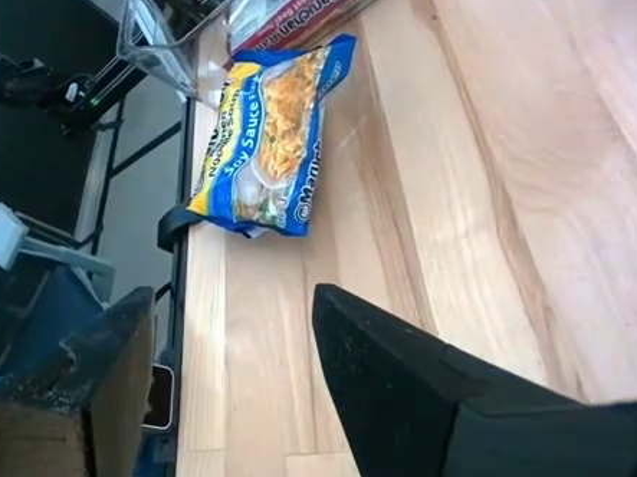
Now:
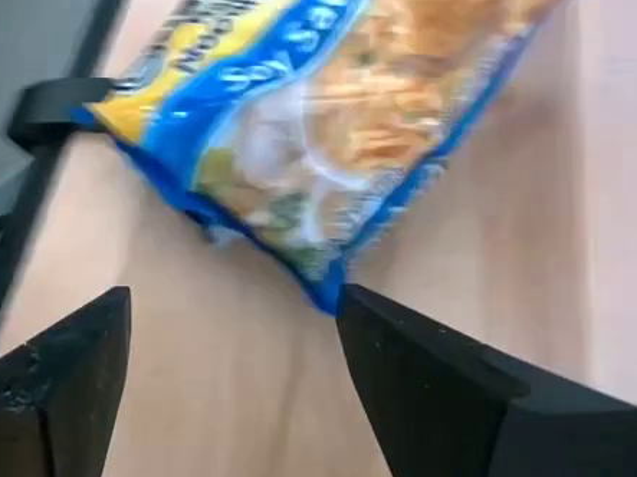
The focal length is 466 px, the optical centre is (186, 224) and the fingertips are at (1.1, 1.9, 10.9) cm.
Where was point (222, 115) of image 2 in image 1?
[231, 186]
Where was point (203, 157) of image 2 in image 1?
[233, 205]
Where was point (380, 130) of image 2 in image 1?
[285, 162]
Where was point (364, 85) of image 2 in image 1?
[274, 149]
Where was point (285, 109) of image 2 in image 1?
[250, 172]
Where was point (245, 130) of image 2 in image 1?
[240, 187]
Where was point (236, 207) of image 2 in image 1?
[249, 217]
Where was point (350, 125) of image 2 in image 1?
[274, 166]
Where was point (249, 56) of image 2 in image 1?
[232, 159]
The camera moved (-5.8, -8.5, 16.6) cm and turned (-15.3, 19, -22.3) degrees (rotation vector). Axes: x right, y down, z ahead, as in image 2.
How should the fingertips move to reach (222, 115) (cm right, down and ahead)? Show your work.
In image 1: (231, 186)
Lens distortion: small
Without the rotation = (231, 186) rotated by (15.3, -19, 22.3) degrees = (113, 46)
Shift in x = 113 - 222 = -109 px
Pixels from centre = 113 - 186 = -73 px
Depth = (focal length × move right - pixels from centre × move ahead) / shift = (466 × (-5.8) - (-73) × 16.6) / (-109) = (-2702.8 - (-1211.8)) / (-109) = -1491 / (-109) = 13.7 cm
Right of the camera = (x - centre x) × depth / focal length = (222 - 186) × 13.7 / 466 = 1.1 cm
Down from the camera = (y - centre y) × depth / focal length = (115 - 224) × 13.7 / 466 = -3.2 cm
From the fingertips = (right, down, depth) - fingertips = (1.1, -3.2, 13.7) - (1.1, 1.9, 10.9) = (0.0, -5.1, 2.8) cm
Between the fingers? no
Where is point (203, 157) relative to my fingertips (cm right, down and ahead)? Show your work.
In image 1: (233, 205)
Lens distortion: small
Without the rotation = (233, 205) rotated by (15.3, -19, 22.3) degrees = (108, 66)
Shift in x = 108 - 203 = -95 px
Pixels from centre = 108 - 186 = -78 px
Depth = (focal length × move right - pixels from centre × move ahead) / shift = (466 × (-5.8) - (-78) × 16.6) / (-95) = (-2702.8 - (-1294.8)) / (-95) = -1408 / (-95) = 14.8 cm
Right of the camera = (x - centre x) × depth / focal length = (203 - 186) × 14.8 / 466 = 0.5 cm
Down from the camera = (y - centre y) × depth / focal length = (157 - 224) × 14.8 / 466 = -2.1 cm
From the fingertips = (right, down, depth) - fingertips = (0.5, -2.1, 14.8) - (1.1, 1.9, 10.9) = (-0.6, -4.0, 3.9) cm
Between the fingers? no
